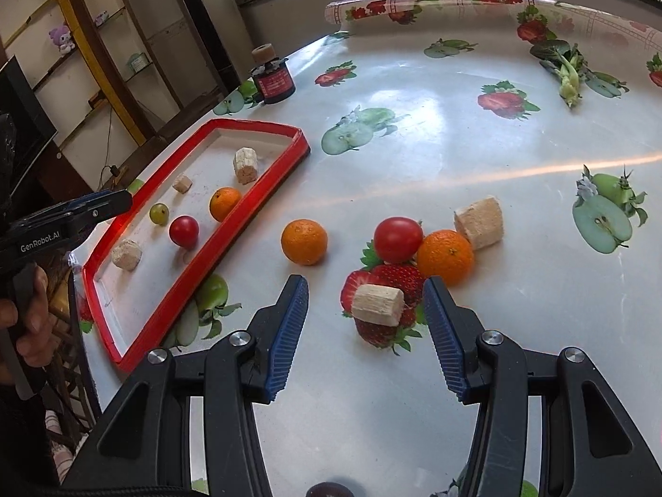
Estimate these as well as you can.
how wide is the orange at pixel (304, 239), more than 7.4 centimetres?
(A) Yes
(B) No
(B) No
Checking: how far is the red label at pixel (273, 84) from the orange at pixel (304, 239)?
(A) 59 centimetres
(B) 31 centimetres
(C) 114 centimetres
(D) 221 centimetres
(B) 31 centimetres
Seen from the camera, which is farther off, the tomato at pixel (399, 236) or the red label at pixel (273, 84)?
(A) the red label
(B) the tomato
(A) the red label
